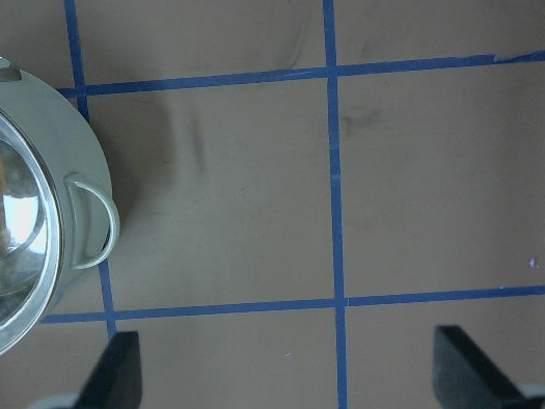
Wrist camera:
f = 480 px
Relative to the hand, does the pot seen at (15, 215) fall on the left or right? Reply in plain English. Answer: left
How far is it, along the gripper's heading, from the fingertips to the pot seen at (15, 215)? No need to be exact. Reply in plain English. Answer: Estimated 24 centimetres.
